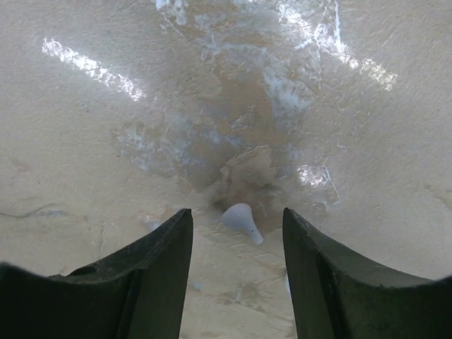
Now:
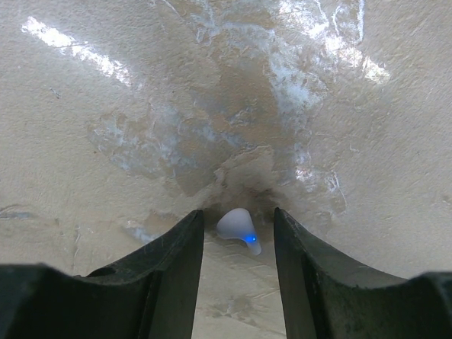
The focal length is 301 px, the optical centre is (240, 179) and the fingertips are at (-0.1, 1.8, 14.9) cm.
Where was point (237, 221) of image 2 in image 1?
[239, 214]
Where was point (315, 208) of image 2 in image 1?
[311, 199]
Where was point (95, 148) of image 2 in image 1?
[118, 153]
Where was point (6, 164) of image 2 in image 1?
[44, 169]
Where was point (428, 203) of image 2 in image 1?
[412, 192]
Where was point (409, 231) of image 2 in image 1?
[398, 218]
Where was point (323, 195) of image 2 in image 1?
[317, 188]
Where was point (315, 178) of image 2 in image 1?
[309, 173]
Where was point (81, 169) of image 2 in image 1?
[106, 171]
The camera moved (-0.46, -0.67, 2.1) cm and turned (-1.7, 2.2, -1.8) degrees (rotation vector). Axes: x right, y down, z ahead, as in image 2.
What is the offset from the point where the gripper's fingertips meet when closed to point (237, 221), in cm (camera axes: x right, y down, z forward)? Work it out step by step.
Match in image 1: (239, 214)
Lens distortion: small
With the camera's turn undone = (239, 214) rotated by (1.7, -2.2, 1.8) degrees = (226, 205)
Disparity in y = 205 - 221 = -16 px
Pixels from centre = 205 - 179 = 26 px
Depth = (focal length * move down - pixels from centre * move ahead) / disparity = (301 * (-0.67) - 26 * 2.1) / (-16) = (-201.67 - 54.6) / (-16) = -256.27 / (-16) = 16.0 cm
Right of the camera = (x - centre x) * depth / focal length = (237 - 240) * 16.0 / 301 = -0.2 cm
Down from the camera = (y - centre y) * depth / focal length = (221 - 179) * 16.0 / 301 = 2.2 cm
From the fingertips = (right, down, depth) - fingertips = (-0.2, 2.2, 16.0) - (-0.1, 1.8, 14.9) = (-0.1, 0.4, 1.1) cm
Would closing now pinch that exact spot? maybe
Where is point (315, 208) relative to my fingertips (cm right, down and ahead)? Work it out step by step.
Match in image 1: (311, 199)
Lens distortion: small
With the camera's turn undone = (311, 199) rotated by (1.7, -2.2, 1.8) degrees = (298, 192)
Disparity in x = 298 - 315 = -17 px
Pixels from centre = 298 - 240 = 58 px
Depth = (focal length * move right - pixels from centre * move ahead) / disparity = (301 * (-0.46) - 58 * 2.1) / (-17) = (-138.46 - 121.8) / (-17) = -260.26 / (-17) = 15.3 cm
Right of the camera = (x - centre x) * depth / focal length = (315 - 240) * 15.3 / 301 = 3.8 cm
Down from the camera = (y - centre y) * depth / focal length = (208 - 179) * 15.3 / 301 = 1.5 cm
From the fingertips = (right, down, depth) - fingertips = (3.8, 1.5, 15.3) - (-0.1, 1.8, 14.9) = (3.9, -0.3, 0.4) cm
Would closing now pinch that exact spot? maybe
